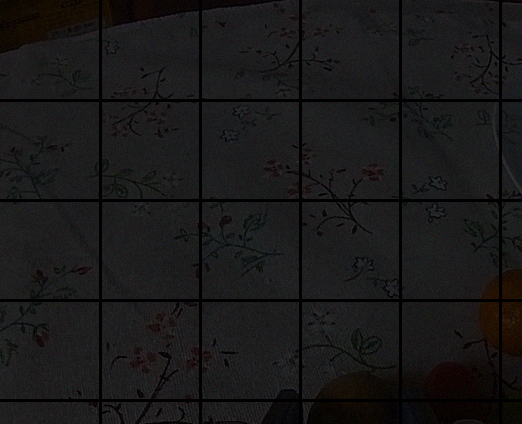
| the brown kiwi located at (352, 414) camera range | 152 mm |
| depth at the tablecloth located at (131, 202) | 241 mm |
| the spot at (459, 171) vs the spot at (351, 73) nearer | the spot at (459, 171) |
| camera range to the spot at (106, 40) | 317 mm |
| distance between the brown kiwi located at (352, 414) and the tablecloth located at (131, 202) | 137 mm |
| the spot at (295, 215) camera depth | 236 mm |
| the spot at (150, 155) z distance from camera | 261 mm |
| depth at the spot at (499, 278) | 189 mm |
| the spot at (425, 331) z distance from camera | 198 mm |
